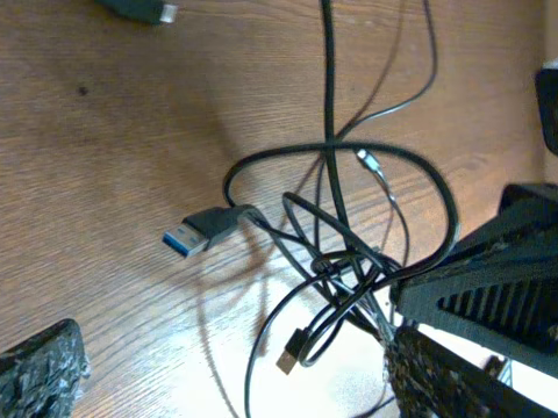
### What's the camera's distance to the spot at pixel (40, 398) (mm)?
It's about 73 mm away.

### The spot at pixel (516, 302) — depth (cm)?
It's about 16.3 cm away.

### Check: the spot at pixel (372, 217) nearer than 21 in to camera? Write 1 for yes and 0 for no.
1

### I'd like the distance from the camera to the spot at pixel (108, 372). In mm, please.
About 173 mm from the camera.

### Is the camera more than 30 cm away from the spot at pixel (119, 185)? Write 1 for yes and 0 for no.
0

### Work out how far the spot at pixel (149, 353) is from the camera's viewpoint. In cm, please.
It's about 18.8 cm away.

